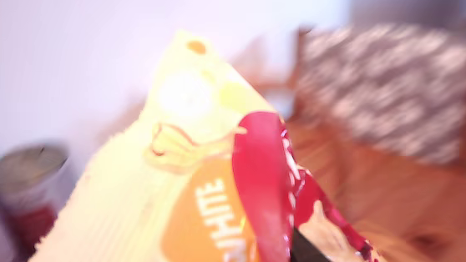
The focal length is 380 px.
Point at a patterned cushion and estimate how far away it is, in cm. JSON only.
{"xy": [396, 83], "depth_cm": 54.8}
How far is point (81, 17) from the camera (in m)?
0.486
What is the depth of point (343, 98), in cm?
62.2
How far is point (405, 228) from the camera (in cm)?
44.5
